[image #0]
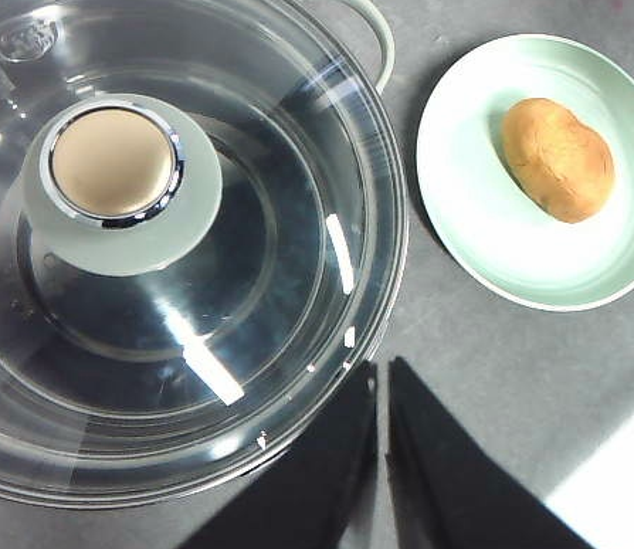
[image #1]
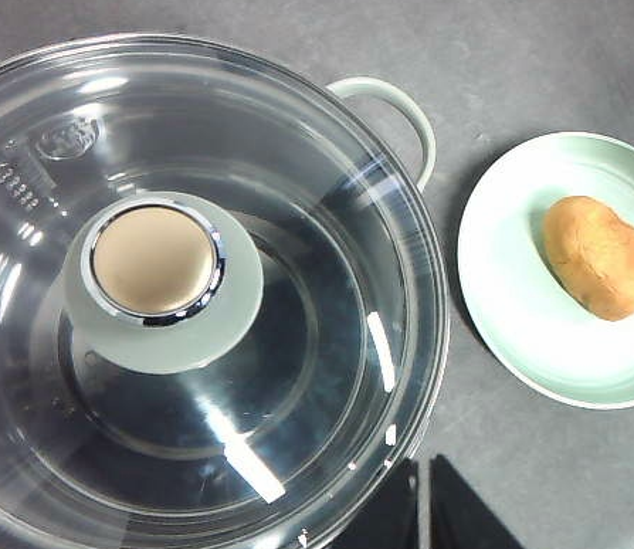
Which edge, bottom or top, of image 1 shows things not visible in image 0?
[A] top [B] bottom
[A] top
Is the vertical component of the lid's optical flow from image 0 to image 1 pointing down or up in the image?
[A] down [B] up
[A] down
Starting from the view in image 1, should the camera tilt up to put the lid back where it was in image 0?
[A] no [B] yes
[A] no
